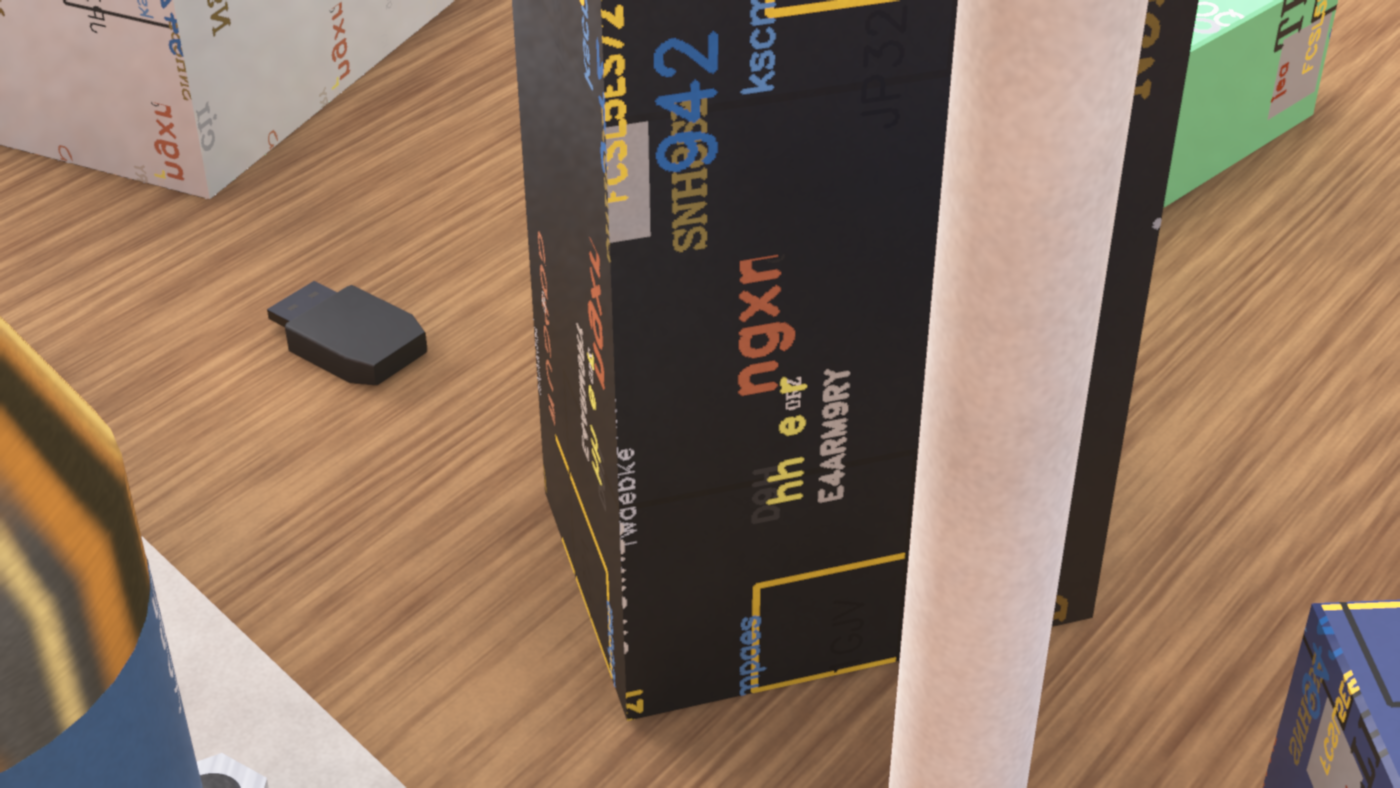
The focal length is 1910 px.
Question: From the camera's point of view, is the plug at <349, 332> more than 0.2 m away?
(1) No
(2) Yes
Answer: 2

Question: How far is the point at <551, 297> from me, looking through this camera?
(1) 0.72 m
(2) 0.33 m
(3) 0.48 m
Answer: 2

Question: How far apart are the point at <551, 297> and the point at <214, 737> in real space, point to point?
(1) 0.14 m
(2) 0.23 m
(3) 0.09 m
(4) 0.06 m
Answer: 3

